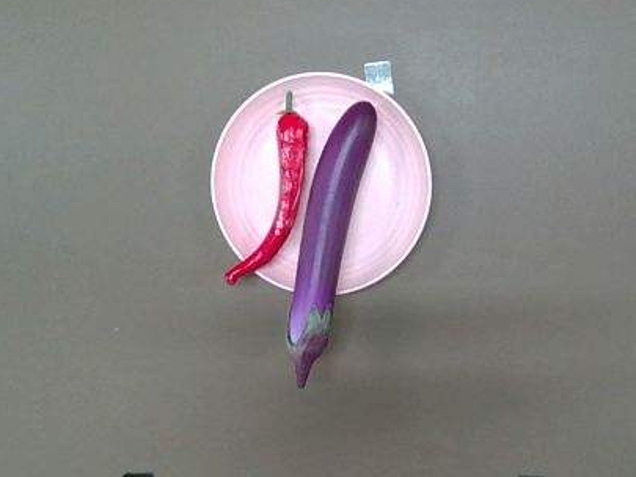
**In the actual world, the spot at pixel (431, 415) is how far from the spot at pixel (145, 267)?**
About 30.9 cm

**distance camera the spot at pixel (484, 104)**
About 53.7 cm

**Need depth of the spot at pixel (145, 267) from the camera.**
About 60.2 cm

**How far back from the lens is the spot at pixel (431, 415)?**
About 57.2 cm

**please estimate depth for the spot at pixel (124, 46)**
About 58.3 cm

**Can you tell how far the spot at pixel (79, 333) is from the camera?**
About 61.9 cm

